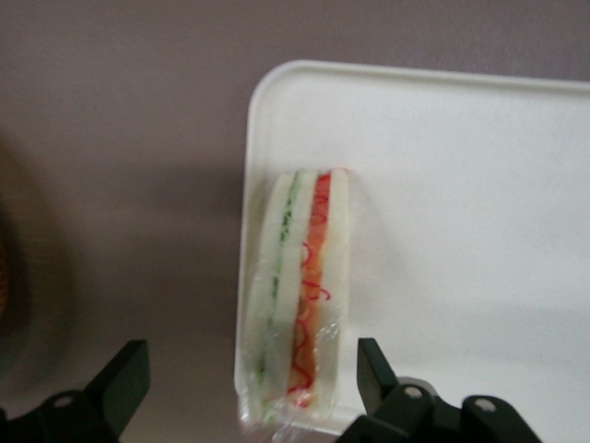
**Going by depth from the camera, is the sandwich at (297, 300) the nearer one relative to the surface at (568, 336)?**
yes

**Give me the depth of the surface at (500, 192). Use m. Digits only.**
0.225

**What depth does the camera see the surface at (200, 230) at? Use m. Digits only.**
0.270

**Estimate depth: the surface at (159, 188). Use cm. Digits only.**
26.7

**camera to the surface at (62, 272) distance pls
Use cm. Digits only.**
30.1

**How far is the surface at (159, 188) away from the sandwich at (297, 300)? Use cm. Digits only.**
14.5

